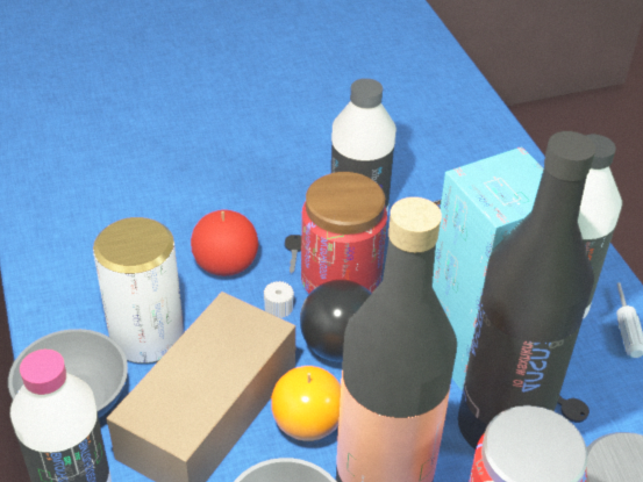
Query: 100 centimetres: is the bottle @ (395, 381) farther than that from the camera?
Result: no
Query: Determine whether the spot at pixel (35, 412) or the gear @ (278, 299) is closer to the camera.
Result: the spot at pixel (35, 412)
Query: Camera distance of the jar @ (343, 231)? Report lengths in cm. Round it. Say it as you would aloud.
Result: eighty-eight centimetres
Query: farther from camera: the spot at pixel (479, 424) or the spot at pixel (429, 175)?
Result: the spot at pixel (429, 175)
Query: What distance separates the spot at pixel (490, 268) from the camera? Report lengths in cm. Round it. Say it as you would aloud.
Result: seventy-three centimetres
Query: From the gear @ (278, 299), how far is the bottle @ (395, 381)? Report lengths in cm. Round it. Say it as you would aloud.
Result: twenty-nine centimetres
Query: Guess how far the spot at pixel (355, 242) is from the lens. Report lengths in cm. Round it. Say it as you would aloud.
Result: eighty-nine centimetres
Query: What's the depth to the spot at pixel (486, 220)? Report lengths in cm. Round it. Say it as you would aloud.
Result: seventy-five centimetres
